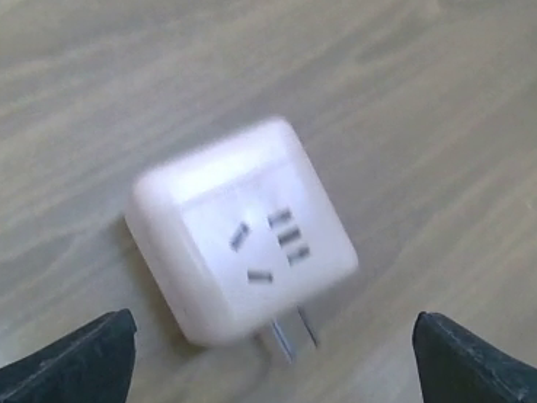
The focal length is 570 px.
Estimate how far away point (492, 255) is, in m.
0.27
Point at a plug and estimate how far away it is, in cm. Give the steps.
Pixel: (236, 227)
Edge pixels: (197, 150), (280, 316)
Span in the image = sqrt((280 - 197)^2 + (316 - 150)^2) = 186 px
Real span: about 5.6 cm
Distance from the camera = focal length * real span / span in the image = 570 * 5.6 / 186 = 17.2 cm
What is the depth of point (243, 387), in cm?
22.4
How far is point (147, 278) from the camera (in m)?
0.22
